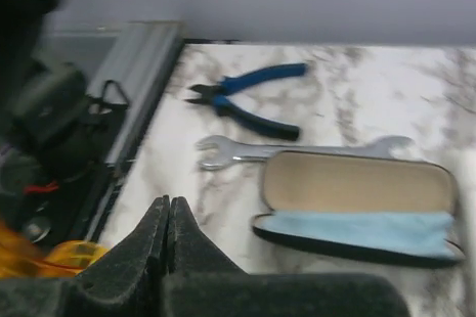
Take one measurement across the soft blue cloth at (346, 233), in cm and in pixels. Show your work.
Physical size ≈ 13.8 cm
Endpoints: (280, 233), (446, 235)
Apparent size = √((446 - 280)² + (235 - 233)²) = 166 px
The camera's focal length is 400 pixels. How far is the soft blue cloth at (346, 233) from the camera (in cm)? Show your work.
Distance = focal length × physical size / apparent size = 400 × 13.8 / 166 = 33.3 cm
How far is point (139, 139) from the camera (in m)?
0.48
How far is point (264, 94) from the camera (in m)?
0.49
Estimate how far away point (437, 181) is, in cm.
33.2
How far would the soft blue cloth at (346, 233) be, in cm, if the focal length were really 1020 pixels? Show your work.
Distance = focal length × physical size / apparent size = 1020 × 13.8 / 166 = 84.8 cm
